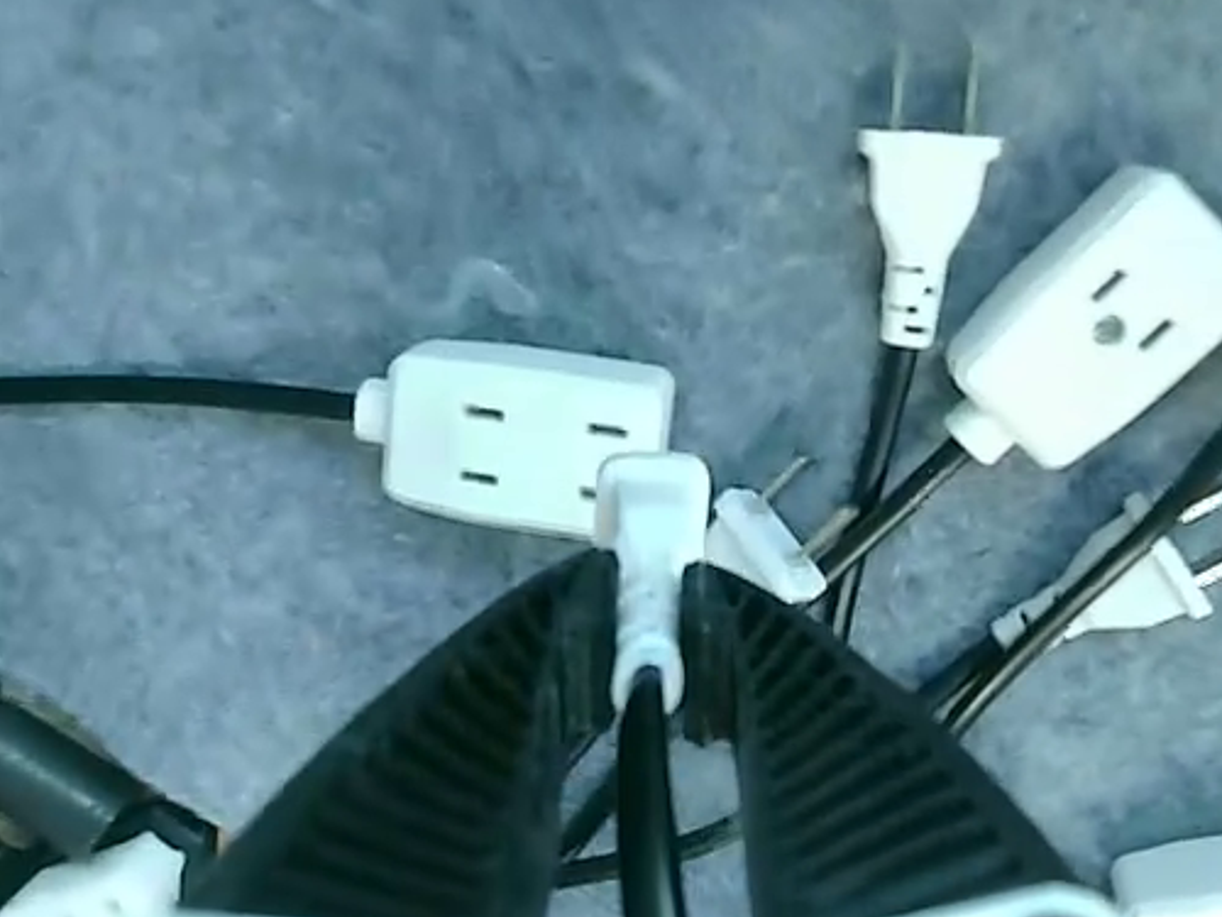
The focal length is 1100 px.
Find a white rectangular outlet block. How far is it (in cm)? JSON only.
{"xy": [499, 429], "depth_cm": 19.1}
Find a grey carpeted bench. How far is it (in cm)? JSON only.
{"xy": [250, 25], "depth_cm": 19.5}
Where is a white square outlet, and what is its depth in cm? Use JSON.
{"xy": [1103, 326], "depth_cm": 18.9}
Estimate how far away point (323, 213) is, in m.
0.201
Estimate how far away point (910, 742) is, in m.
0.098
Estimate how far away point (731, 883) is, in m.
0.232
